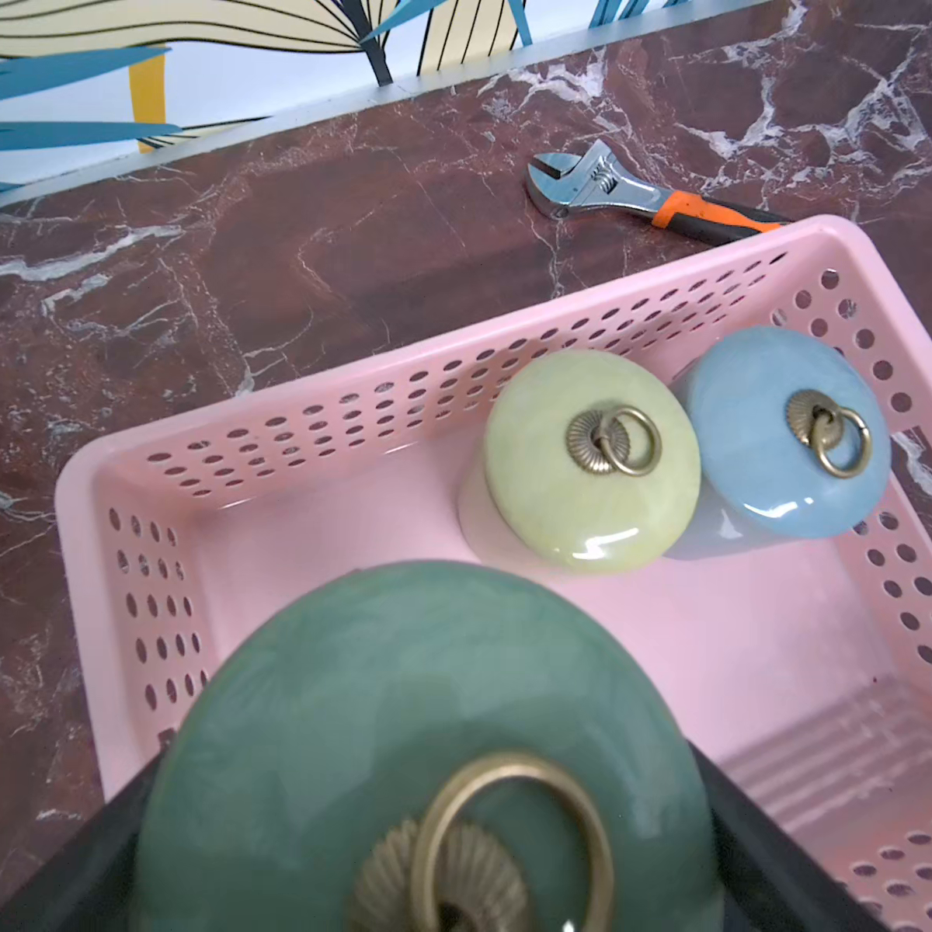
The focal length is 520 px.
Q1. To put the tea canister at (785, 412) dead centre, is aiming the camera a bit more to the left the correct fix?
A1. no

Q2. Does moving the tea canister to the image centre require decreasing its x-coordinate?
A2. yes

